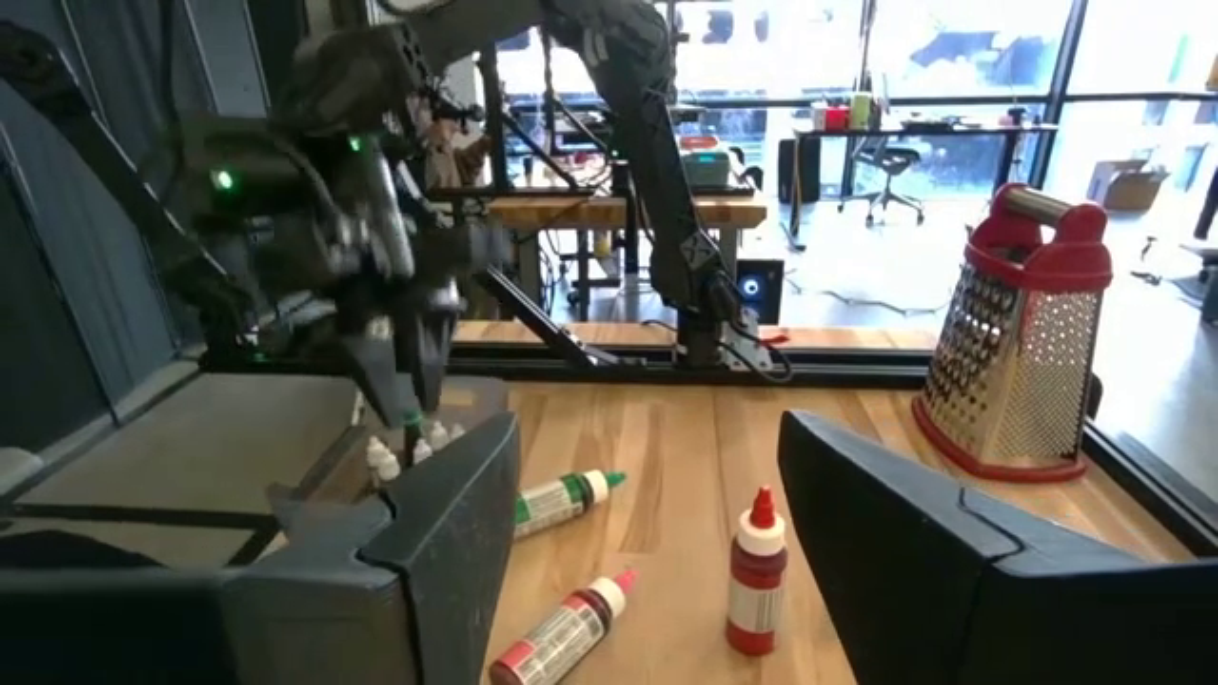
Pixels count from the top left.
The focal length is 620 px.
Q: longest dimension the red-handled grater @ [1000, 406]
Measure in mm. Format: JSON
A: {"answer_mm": 256}
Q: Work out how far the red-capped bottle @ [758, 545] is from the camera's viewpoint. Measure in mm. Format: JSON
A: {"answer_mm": 366}
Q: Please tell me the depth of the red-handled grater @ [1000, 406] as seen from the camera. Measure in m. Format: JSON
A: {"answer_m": 0.541}
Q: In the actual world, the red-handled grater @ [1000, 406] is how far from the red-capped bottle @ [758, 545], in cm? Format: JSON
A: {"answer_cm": 31.7}
